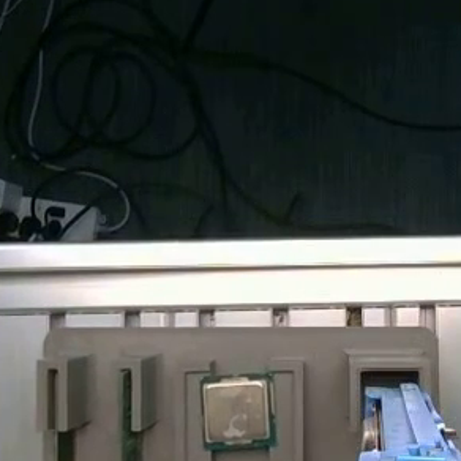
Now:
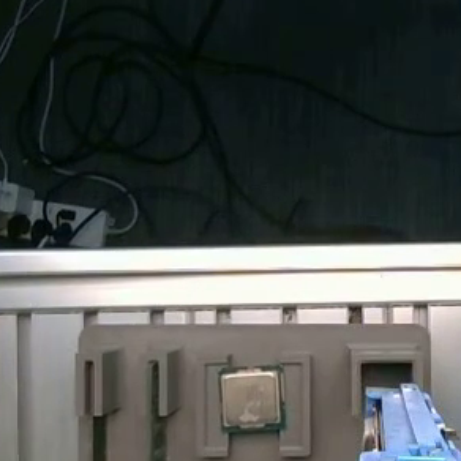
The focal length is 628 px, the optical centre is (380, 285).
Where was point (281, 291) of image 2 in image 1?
[272, 290]
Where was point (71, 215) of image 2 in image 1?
[61, 212]
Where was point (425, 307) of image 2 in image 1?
[432, 307]
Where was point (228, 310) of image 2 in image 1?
[212, 311]
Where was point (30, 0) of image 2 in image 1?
out of view
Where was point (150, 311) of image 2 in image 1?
[125, 313]
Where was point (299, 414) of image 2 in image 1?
[290, 428]
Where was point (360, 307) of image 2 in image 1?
[360, 307]
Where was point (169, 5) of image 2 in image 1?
out of view
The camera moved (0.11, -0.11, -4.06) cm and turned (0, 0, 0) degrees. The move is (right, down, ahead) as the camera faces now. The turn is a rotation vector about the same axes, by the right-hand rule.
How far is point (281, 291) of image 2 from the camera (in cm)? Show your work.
Match in image 1: (272, 290)
Lens distortion: small
Without the rotation = (272, 290) rotated by (0, 0, 0) degrees = (272, 290)
Shift in x = 272 - 281 = -9 px, too small to triangulate
Depth by eye: about 37.9 cm
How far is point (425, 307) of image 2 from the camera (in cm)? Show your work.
Match in image 1: (432, 307)
Lens distortion: small
Without the rotation = (432, 307) rotated by (0, 0, 0) degrees = (432, 307)
Shift in x = 432 - 425 = 7 px, too small to triangulate
Depth by eye: about 38.4 cm
